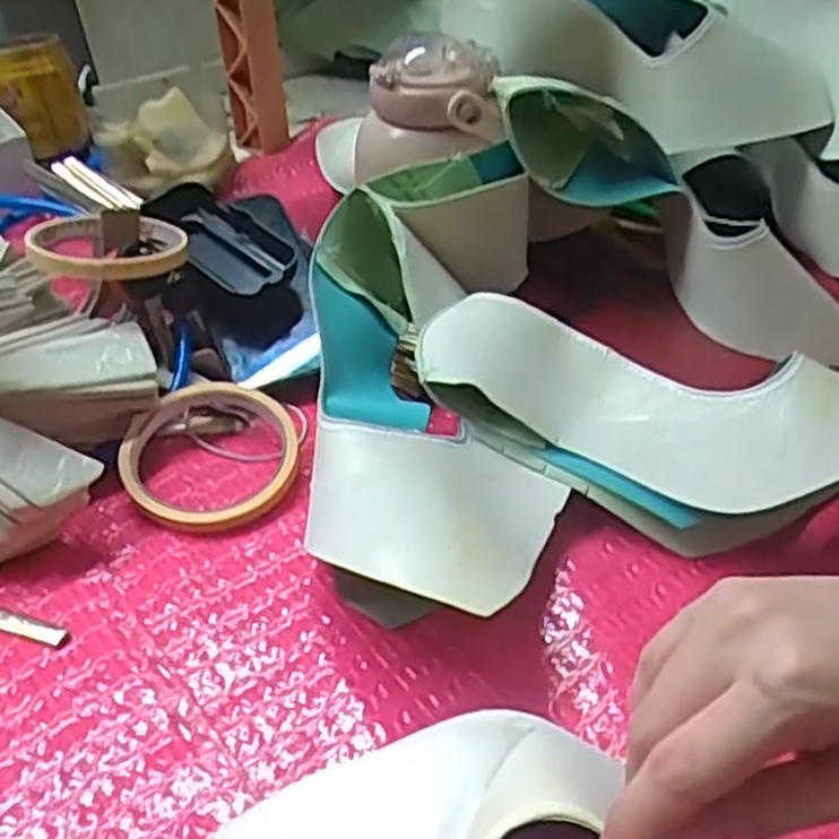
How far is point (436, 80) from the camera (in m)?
0.52
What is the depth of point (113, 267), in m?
0.49
